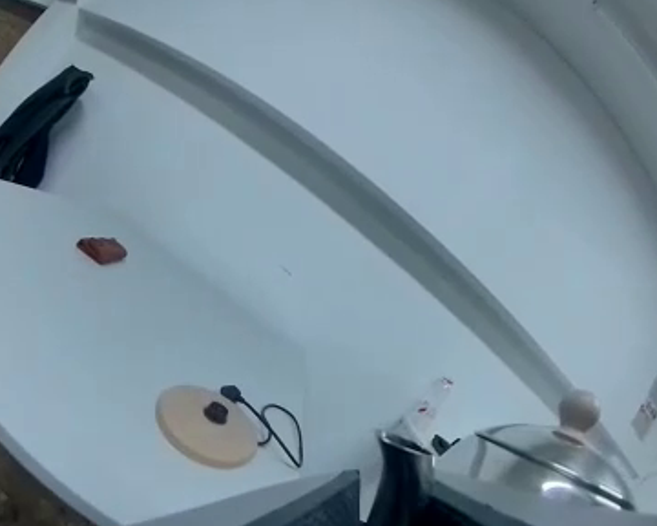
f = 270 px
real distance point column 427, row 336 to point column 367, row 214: 611 mm
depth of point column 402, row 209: 1084 mm
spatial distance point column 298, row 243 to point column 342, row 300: 304 mm
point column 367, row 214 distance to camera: 1219 mm
